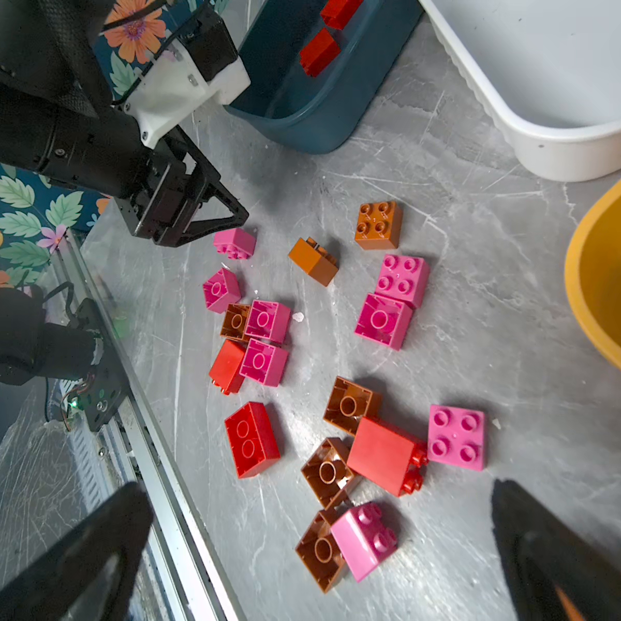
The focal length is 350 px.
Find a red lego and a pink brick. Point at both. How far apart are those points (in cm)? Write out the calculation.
Red lego: pixel (248, 425), depth ≈ 29.3 cm
Pink brick: pixel (365, 540), depth ≈ 21.3 cm
Gap across the image ≈ 9.3 cm
Depth gap = 29.3 - 21.3 = 8.0 cm
Total distance = sqrt(gap across the image^2 + depth gap^2) = sqrt(9.3^2 + 8.0^2) = 12.3 cm
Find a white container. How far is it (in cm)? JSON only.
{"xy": [586, 76], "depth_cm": 24.5}
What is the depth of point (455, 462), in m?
0.208
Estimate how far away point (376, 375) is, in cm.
26.8
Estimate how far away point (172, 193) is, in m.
0.260
